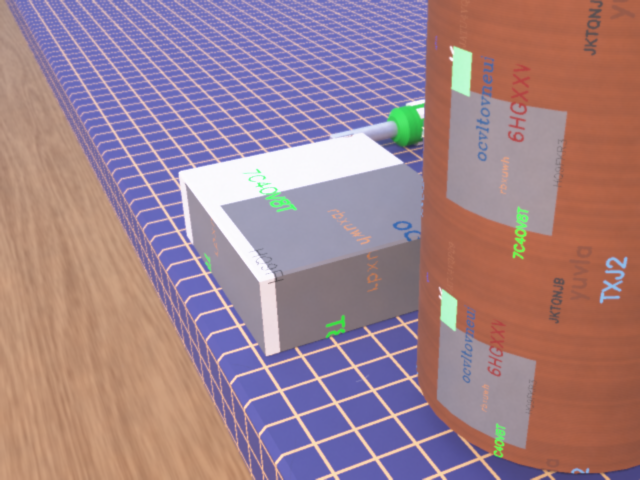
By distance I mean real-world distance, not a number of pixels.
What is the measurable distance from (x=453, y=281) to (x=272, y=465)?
0.07 m

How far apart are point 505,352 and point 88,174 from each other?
79.51 inches

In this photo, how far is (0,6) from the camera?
3780 millimetres

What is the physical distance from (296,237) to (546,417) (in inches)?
3.73

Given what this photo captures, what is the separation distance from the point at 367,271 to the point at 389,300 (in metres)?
0.01

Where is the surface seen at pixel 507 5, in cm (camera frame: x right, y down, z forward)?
(3.3, -4.2, 14.2)

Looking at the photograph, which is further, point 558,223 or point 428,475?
point 428,475

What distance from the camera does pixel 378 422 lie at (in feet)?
0.69

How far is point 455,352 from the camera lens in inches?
7.37

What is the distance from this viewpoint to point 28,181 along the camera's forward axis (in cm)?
205.6

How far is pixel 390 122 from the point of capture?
1.180 feet

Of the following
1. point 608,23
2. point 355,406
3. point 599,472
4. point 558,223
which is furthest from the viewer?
point 355,406

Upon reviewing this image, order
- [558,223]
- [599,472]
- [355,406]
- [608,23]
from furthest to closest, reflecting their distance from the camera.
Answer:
1. [355,406]
2. [599,472]
3. [558,223]
4. [608,23]

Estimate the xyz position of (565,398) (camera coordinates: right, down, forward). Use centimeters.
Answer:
(5.4, 3.5, 17.5)

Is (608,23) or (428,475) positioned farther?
(428,475)

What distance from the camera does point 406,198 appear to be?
0.26 m

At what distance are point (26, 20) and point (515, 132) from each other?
544 mm

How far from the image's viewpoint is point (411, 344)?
23.9 cm

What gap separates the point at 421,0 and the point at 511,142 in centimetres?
48.9

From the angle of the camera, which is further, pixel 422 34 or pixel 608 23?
pixel 422 34

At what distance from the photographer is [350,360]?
0.767 ft

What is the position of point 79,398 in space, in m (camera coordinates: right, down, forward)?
(-0.395, 0.260, 1.311)

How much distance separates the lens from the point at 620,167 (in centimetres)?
14.7
